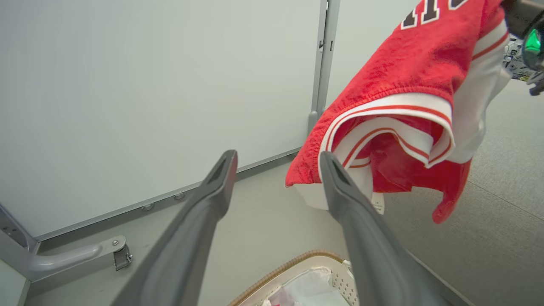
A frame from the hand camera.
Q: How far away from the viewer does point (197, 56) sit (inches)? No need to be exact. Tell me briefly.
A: 20 inches or so.
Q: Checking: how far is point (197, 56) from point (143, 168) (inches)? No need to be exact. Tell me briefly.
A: Estimated: 13 inches.
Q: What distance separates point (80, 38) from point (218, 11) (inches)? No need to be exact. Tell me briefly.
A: Around 11 inches.
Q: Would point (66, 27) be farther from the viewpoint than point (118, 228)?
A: no
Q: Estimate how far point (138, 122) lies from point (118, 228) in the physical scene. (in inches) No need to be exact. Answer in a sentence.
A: I get 13 inches.
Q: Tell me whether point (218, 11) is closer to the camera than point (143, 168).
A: yes
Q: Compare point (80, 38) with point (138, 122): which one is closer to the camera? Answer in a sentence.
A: Point (80, 38) sits closer.
